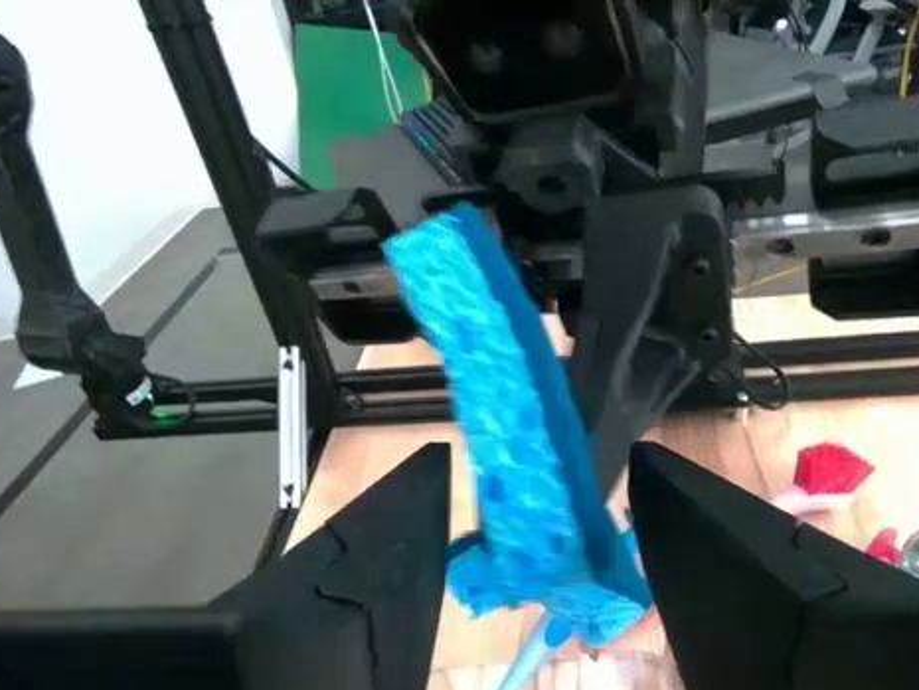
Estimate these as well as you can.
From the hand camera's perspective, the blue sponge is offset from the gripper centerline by 4 millimeters down.
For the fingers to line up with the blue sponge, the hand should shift 2 millimeters to the left.
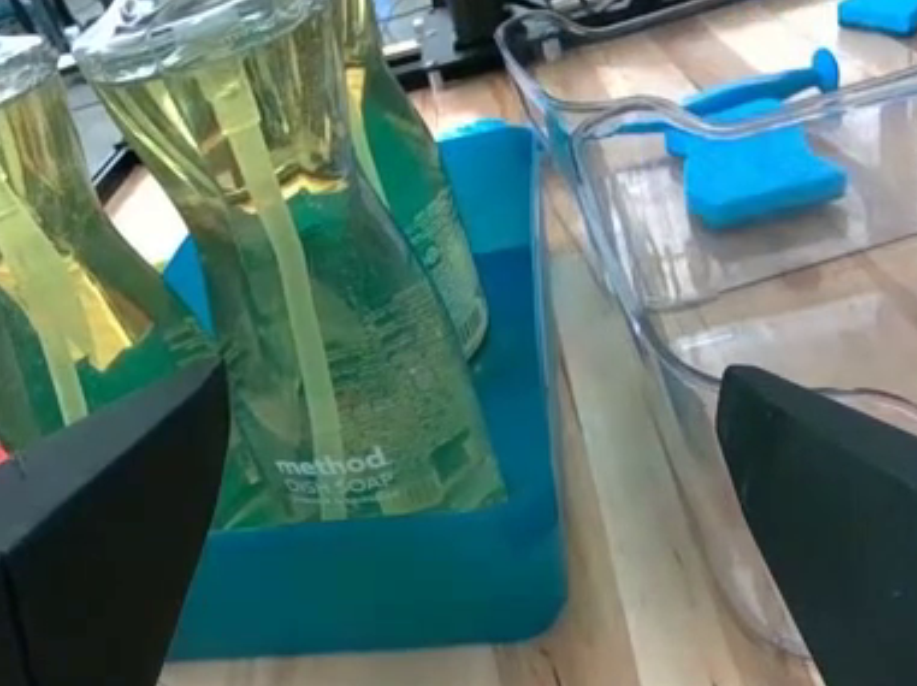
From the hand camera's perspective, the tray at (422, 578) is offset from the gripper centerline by 110 millimeters down.
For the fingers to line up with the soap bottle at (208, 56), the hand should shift 56 millimeters to the left.
